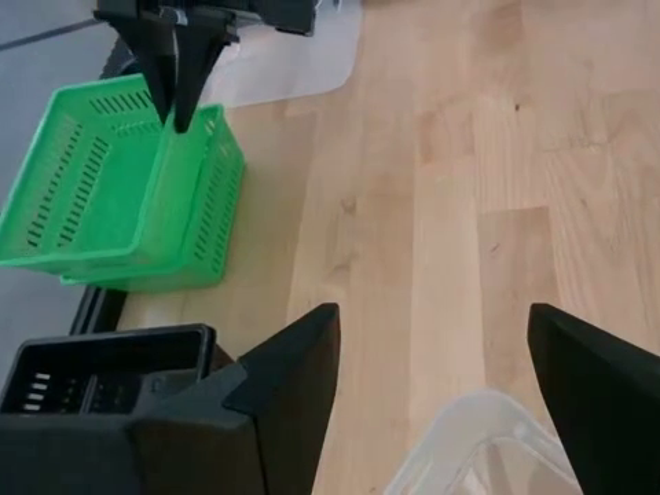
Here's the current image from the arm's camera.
### To slide the black basket at (102, 373) away from the centre of the photo, which side of it should you push on, left or right?
right

### A hand reaching in from which edge of the photo is less likely to knock the green basket at (92, 222), left or right?
right

